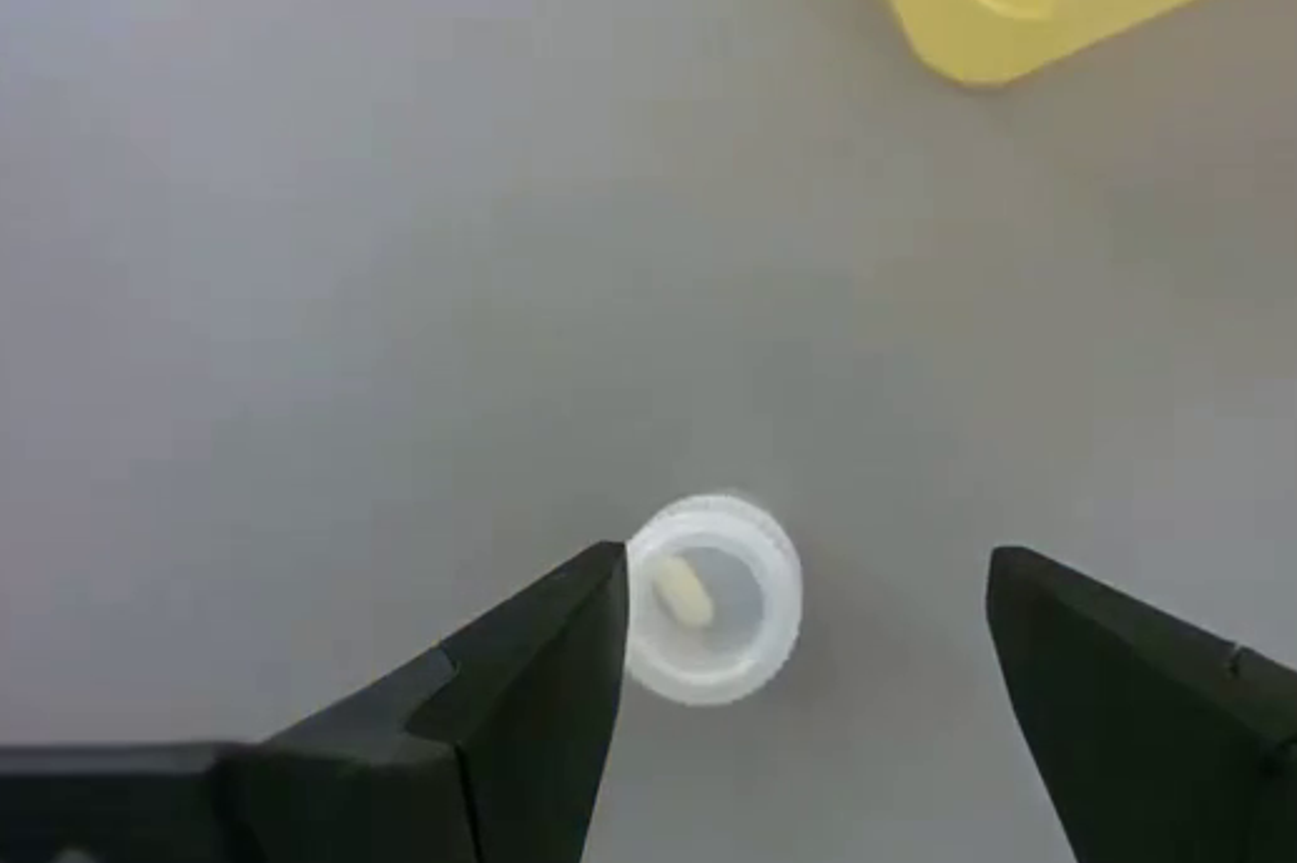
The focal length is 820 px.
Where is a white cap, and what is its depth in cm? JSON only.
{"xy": [708, 651], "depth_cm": 21.7}
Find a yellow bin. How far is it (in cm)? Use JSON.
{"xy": [992, 26], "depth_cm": 16.4}
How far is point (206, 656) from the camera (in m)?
0.223
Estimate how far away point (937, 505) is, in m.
0.217
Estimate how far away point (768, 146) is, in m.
0.220
